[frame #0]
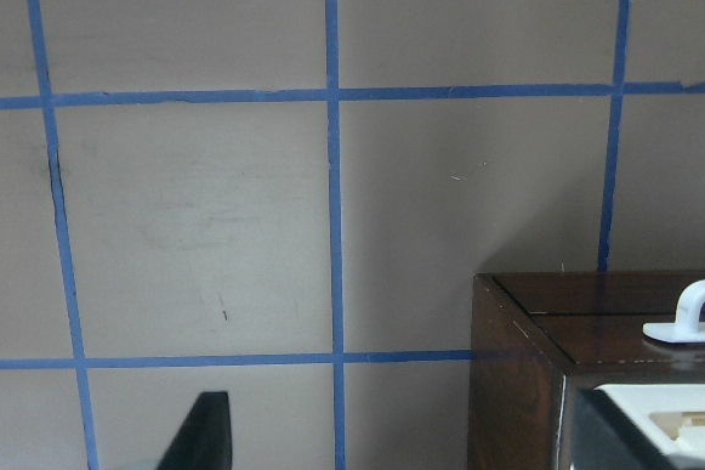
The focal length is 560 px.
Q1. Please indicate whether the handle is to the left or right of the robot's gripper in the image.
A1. Right

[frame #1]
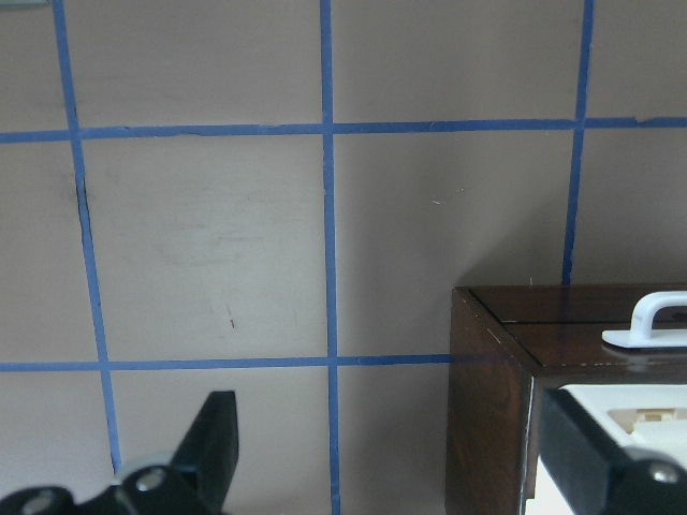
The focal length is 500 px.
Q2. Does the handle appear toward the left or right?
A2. Right

